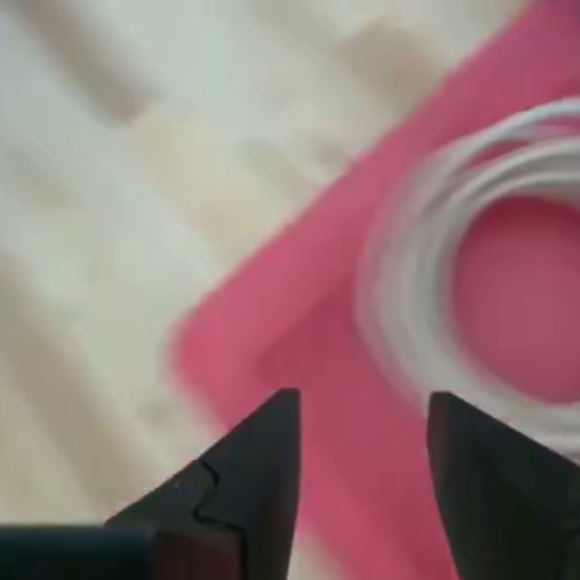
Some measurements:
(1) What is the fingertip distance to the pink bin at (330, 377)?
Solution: 16 cm
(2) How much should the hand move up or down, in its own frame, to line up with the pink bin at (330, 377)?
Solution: down by 6 cm
